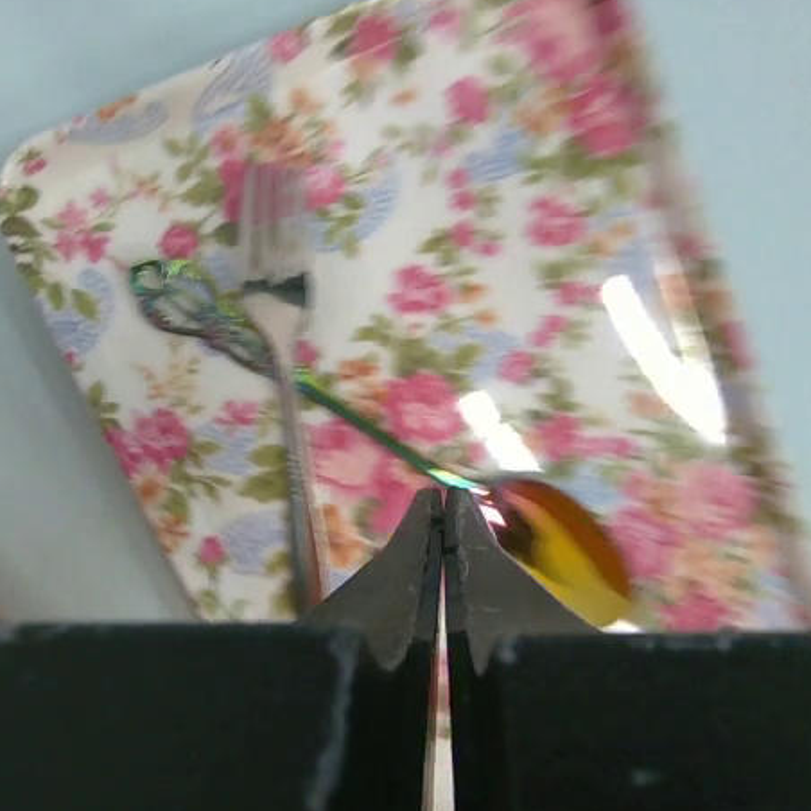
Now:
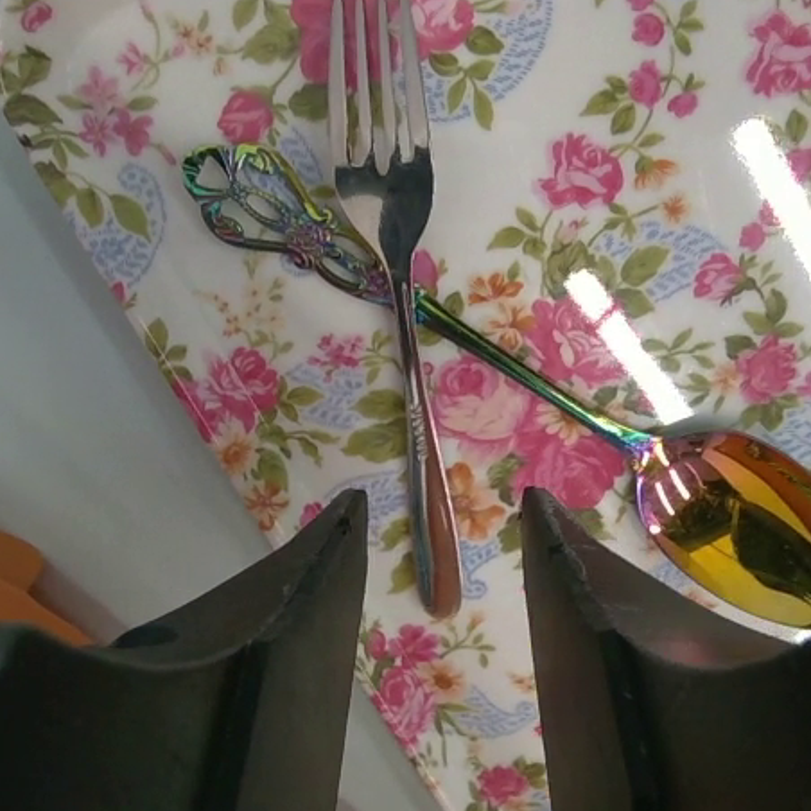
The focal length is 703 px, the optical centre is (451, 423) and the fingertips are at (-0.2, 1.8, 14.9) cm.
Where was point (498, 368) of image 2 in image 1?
[361, 430]
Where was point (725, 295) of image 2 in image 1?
[524, 379]
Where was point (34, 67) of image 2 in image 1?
[27, 198]
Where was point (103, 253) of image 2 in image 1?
[61, 330]
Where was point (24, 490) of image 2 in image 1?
out of view
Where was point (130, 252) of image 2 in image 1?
[81, 331]
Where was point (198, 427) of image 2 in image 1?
[121, 466]
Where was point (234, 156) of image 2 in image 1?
[168, 267]
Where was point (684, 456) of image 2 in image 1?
[503, 500]
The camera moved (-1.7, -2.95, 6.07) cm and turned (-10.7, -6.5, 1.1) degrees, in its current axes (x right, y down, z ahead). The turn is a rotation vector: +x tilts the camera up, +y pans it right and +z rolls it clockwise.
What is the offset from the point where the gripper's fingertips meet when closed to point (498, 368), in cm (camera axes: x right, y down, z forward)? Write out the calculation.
Same point in image 1: (361, 430)
Lens distortion: small
Without the rotation = (361, 430) rotated by (10.7, 6.5, -1.1) degrees = (440, 299)
Parallax in y = 299 - 368 = -69 px
Pixels from centre = 299 - 423 = -124 px
Depth = (focal length * move down - pixels from centre * move ahead) / parallax = (703 * (-2.95) - (-124) * 6.07) / (-69) = (-2073.85 - (-752.68)) / (-69) = -1321.17 / (-69) = 19.1 cm
Right of the camera = (x - centre x) * depth / focal length = (498 - 451) * 19.1 / 703 = 1.3 cm
Down from the camera = (y - centre y) * depth / focal length = (368 - 423) * 19.1 / 703 = -1.5 cm
Offset = (right, down, depth) - fingertips = (1.3, -1.5, 19.1) - (-0.2, 1.8, 14.9) = (1.5, -3.3, 4.2) cm
Is that point where the fingertips would close? no
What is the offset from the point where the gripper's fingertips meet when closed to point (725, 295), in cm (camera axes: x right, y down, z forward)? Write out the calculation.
Same point in image 1: (524, 379)
Lens distortion: small
Without the rotation = (524, 379) rotated by (10.7, 6.5, -1.1) degrees = (607, 239)
Parallax in x = 607 - 725 = -118 px
Pixels from centre = 607 - 451 = 156 px
Depth = (focal length * move right - pixels from centre * move ahead) / parallax = (703 * (-1.7) - 156 * 6.07) / (-118) = (-1195.1 - 946.92) / (-118) = -2142.02 / (-118) = 18.2 cm
Right of the camera = (x - centre x) * depth / focal length = (725 - 451) * 18.2 / 703 = 7.1 cm
Down from the camera = (y - centre y) * depth / focal length = (295 - 423) * 18.2 / 703 = -3.3 cm
Offset = (right, down, depth) - fingertips = (7.1, -3.3, 18.2) - (-0.2, 1.8, 14.9) = (7.3, -5.1, 3.3) cm
Is that point where the fingertips would close? no
